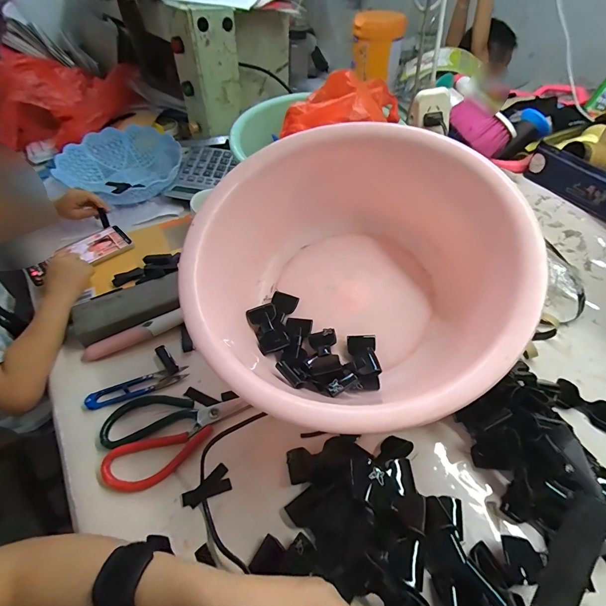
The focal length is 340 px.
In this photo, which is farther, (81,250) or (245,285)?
(81,250)

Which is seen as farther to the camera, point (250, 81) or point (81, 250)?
point (250, 81)

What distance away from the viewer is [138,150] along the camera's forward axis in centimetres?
77.1

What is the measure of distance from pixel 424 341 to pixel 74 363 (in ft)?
1.50

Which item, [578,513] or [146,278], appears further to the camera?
[146,278]

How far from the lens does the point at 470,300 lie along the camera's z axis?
1.290ft

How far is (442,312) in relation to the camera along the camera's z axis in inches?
16.35

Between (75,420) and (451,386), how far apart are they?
16.23 inches

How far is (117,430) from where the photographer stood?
0.38 metres

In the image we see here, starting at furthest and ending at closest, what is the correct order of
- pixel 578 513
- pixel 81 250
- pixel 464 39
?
1. pixel 464 39
2. pixel 81 250
3. pixel 578 513

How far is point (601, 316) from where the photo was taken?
481 mm

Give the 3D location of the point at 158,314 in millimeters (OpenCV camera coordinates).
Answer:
(-204, 16, 476)

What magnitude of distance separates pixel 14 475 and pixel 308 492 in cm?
87.1

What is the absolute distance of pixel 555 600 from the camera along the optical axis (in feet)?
0.54

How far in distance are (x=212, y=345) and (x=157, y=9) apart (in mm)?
840

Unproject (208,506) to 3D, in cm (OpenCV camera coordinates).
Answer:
(-9.4, 20.2, 33.3)

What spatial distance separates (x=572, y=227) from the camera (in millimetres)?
516

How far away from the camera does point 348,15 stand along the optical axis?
965 millimetres

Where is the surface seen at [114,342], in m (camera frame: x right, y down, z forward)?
(-0.257, 0.053, 0.458)

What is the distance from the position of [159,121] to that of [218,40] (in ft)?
0.93

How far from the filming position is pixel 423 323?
0.42m

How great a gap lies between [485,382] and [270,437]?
235mm

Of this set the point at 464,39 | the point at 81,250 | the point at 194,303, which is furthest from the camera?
the point at 464,39
